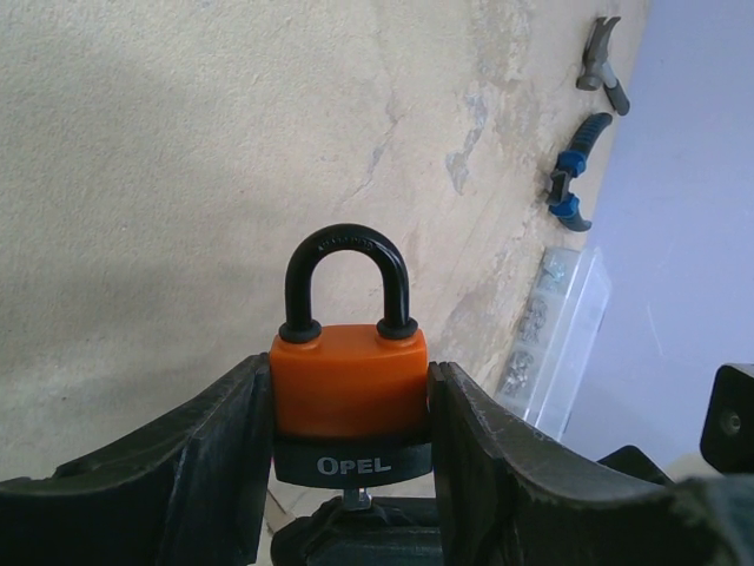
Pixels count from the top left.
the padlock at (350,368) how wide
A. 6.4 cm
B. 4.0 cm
B
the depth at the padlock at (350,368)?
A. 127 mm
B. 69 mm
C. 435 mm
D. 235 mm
A
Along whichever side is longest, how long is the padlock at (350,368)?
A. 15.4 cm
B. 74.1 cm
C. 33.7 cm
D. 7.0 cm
D
